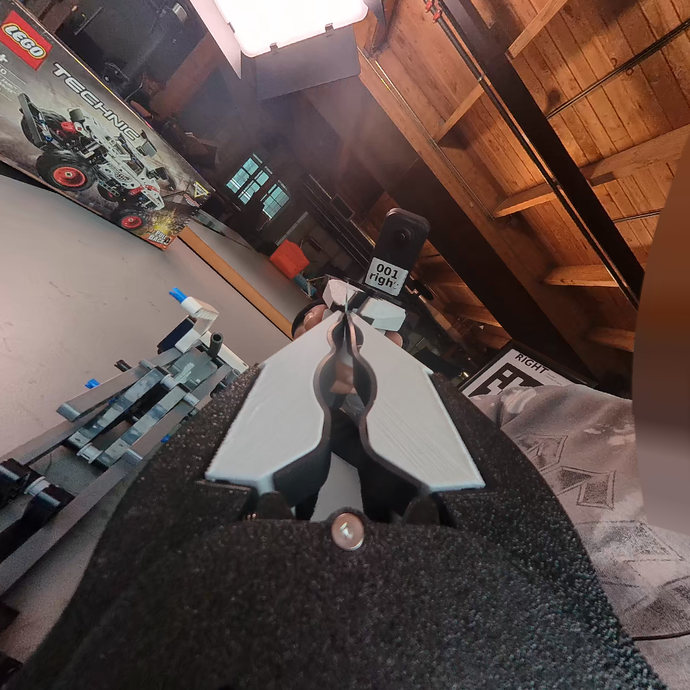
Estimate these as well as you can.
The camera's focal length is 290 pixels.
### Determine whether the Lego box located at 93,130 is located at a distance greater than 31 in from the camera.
No

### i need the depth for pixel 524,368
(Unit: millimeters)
800 mm

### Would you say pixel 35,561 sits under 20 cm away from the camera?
Yes

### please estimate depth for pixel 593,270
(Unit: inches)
137.3 in

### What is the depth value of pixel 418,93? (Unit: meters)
3.532 m

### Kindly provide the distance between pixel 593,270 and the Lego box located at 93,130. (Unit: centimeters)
460.0 cm

